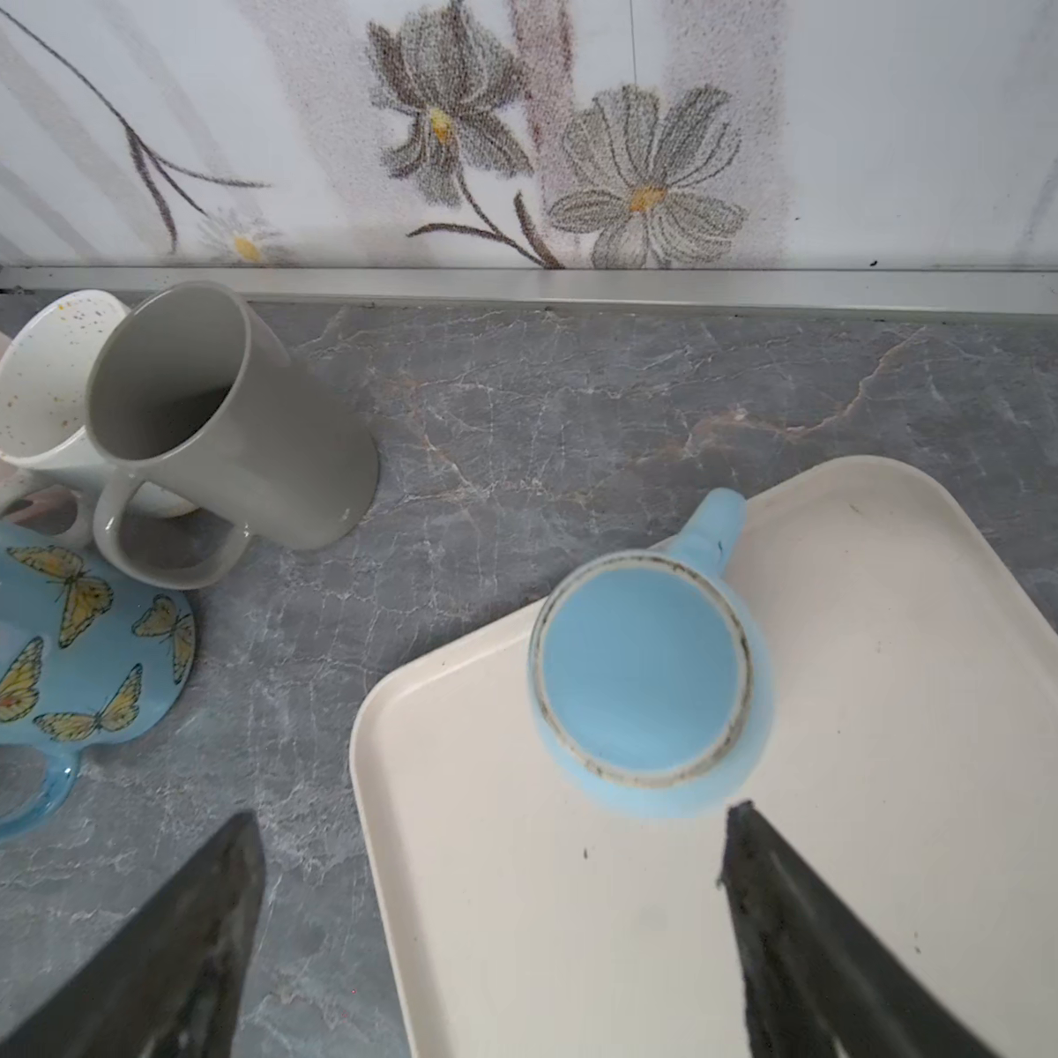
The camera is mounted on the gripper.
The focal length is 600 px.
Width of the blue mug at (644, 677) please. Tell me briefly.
The estimated width of the blue mug at (644, 677) is 2.5 inches.
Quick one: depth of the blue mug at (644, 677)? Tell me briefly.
The estimated depth of the blue mug at (644, 677) from the camera is 6.2 inches.
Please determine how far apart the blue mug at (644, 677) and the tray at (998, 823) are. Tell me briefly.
From the blue mug at (644, 677) to the tray at (998, 823) it is 6.1 inches.
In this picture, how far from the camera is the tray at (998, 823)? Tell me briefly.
The tray at (998, 823) sits 8.1 inches from the camera.
